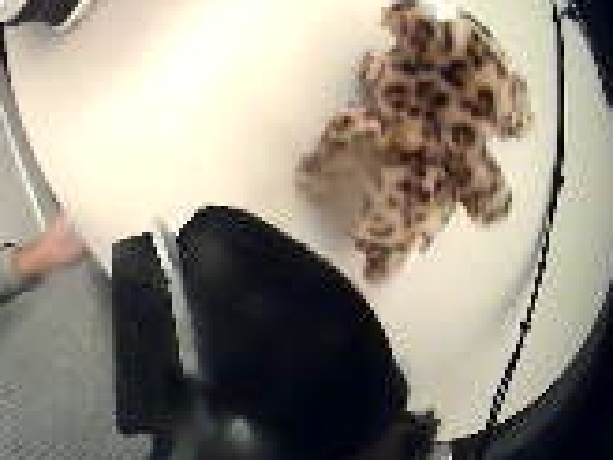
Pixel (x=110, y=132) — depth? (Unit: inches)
8.0 inches
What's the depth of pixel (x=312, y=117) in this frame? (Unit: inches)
8.1 inches
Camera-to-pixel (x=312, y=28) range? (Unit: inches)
7.5 inches
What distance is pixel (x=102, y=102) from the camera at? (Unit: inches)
7.8 inches
